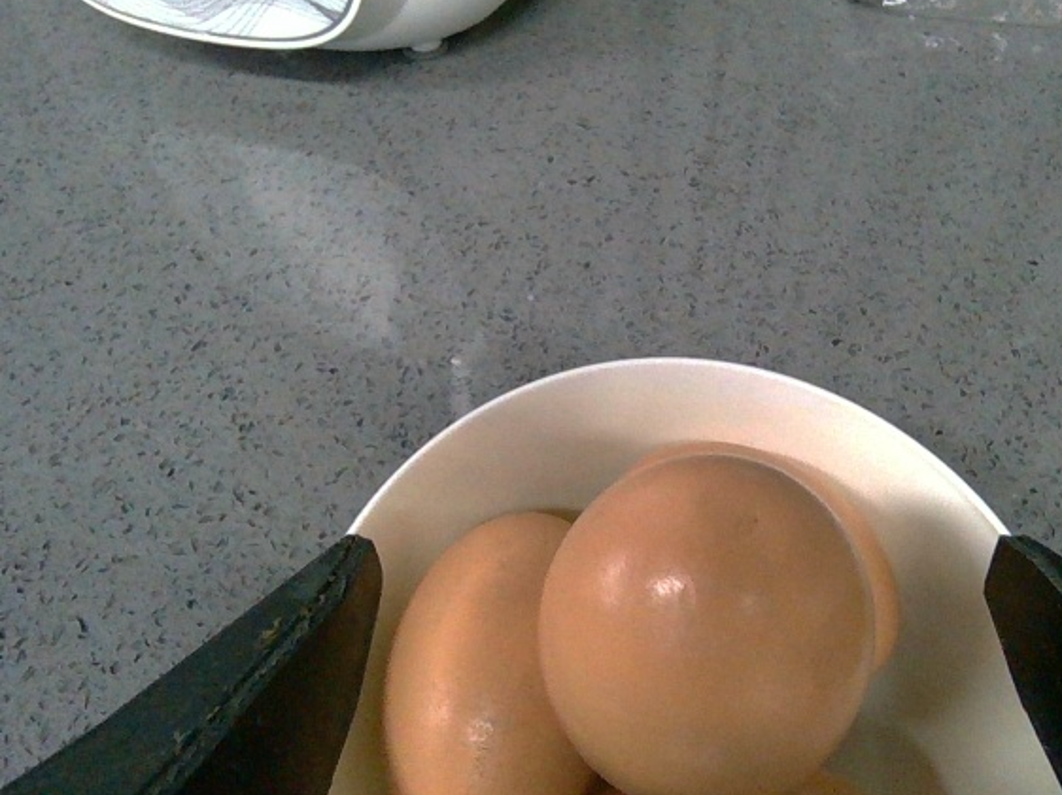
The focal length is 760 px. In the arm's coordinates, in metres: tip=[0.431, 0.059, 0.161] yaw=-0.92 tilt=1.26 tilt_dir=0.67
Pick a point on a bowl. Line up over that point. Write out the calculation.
Bowl: pixel (942, 746)
Going straight down, the gripper lands at: (665, 557)
Gap right in the image ≈ 0.048 m
Gap up in the image ≈ -0.011 m
Image right, in the arm's axes = (cos(yaw), sin(yaw)) = (cos(-0.92), sin(-0.92)) = (0.606, -0.796)
Image up, in the arm's axes = (-sin(yaw), cos(yaw)) = (0.796, 0.606)
Move = gap right × image right + gap up × image up = 0.048 × (0.606, -0.796) + (-0.011) × (0.796, 0.606) = (0.020, -0.045) m
New position = tip + move = (0.431, 0.059) + (0.020, -0.045) = (0.451, 0.014) m
Distance to move = √(0.020² + (-0.045)²) = 0.049 m
Lined up to begin with (within 0.02 m)? 0.049 ≥ 0.02, so no
